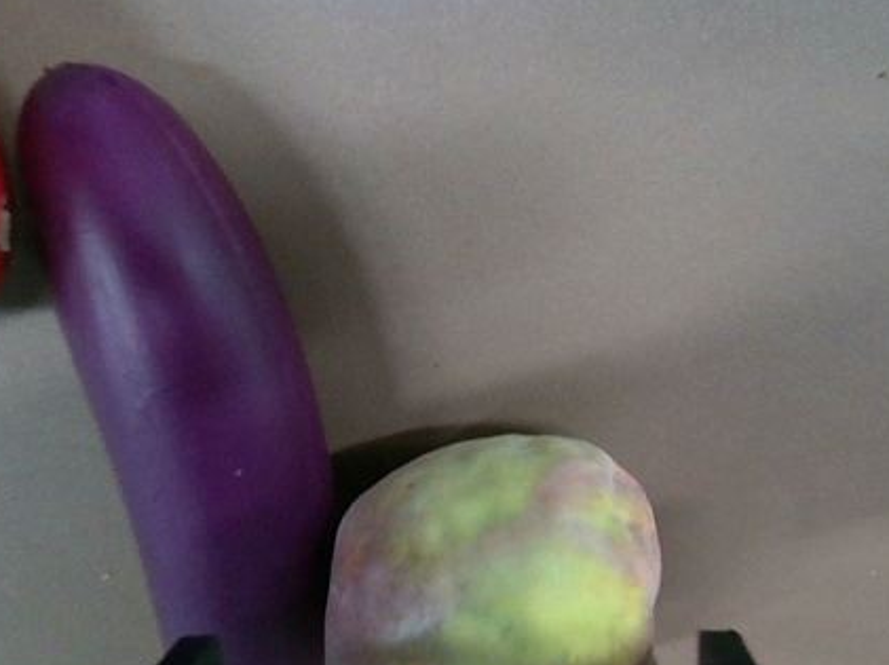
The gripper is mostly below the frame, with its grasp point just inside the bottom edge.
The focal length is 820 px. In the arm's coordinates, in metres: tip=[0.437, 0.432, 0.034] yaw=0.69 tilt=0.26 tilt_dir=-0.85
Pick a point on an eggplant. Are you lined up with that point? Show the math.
Eggplant: at (184, 438)
Going straight down, the gripper lands at: (462, 651)
Gap right in the picture ≈ -0.049 m
Gap up in the picture ≈ 0.048 m
Picture right, in the arm's axes = (cos(yaw), sin(yaw)) = (cos(0.69), sin(0.69)) = (0.771, 0.637)
Picture up, in the arm's axes = (-sin(yaw), cos(yaw)) = (-0.637, 0.771)
Move = gap right · picture right + gap up · picture up = -0.049 · (0.771, 0.637) + 0.048 · (-0.637, 0.771) = (-0.068, 0.006) m
Goal = tip + move = (0.437, 0.432) + (-0.068, 0.006) = (0.369, 0.438) m
Distance to move = √((-0.068)² + 0.006²) = 0.068 m
Lined up (within 0.02 m)? 0.068 ≥ 0.02, so no
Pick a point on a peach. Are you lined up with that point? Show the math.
Peach: at (495, 636)
Going straight down, the gripper lands at: (462, 651)
Gap right in the picture ≈ 0.007 m
Gap up in the picture ≈ 0.019 m
Picture right, in the arm's axes = (cos(yaw), sin(yaw)) = (cos(0.69), sin(0.69)) = (0.771, 0.637)
Picture up, in the arm's axes = (-sin(yaw), cos(yaw)) = (-0.637, 0.771)
Move = gap right · picture right + gap up · picture up = 0.007 · (0.771, 0.637) + 0.019 · (-0.637, 0.771) = (-0.007, 0.019) m
Goal = tip + move = (0.437, 0.432) + (-0.007, 0.019) = (0.430, 0.451) m
Distance to move = √((-0.007)² + 0.019²) = 0.02025 m
Lined up (within 0.02 m)? 0.02025 ≥ 0.02, so no
